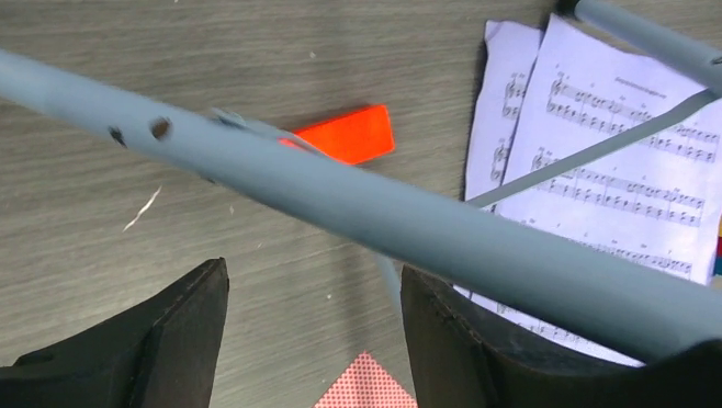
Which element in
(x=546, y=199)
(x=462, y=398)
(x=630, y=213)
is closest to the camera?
(x=462, y=398)

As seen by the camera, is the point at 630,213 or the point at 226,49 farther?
the point at 630,213

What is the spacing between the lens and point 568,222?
35.9 centimetres

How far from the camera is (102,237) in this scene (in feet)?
0.670

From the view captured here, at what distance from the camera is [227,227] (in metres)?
0.234

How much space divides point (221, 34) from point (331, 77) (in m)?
0.061

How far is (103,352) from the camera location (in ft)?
0.234

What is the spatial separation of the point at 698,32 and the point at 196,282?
462mm

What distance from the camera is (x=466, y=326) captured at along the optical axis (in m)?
0.091

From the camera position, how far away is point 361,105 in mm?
261

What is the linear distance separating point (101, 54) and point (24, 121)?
4.2cm

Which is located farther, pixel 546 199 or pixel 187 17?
pixel 546 199

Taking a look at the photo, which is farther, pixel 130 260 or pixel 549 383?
pixel 130 260

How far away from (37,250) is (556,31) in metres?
0.329

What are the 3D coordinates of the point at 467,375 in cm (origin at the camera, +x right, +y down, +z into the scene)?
(1.8, 2.9, 8.0)

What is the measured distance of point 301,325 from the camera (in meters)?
0.266

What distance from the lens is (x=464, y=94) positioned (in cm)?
29.8

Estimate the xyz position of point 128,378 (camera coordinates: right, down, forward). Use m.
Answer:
(-0.036, 0.027, 0.070)

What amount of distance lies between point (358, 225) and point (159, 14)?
158 millimetres

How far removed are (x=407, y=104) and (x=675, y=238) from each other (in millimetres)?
260

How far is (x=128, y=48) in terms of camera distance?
19.7 centimetres

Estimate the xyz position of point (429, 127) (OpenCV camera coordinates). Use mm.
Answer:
(40, -46, 289)

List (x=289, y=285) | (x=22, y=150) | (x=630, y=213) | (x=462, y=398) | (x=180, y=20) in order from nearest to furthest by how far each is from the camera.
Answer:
(x=462, y=398) → (x=22, y=150) → (x=180, y=20) → (x=289, y=285) → (x=630, y=213)
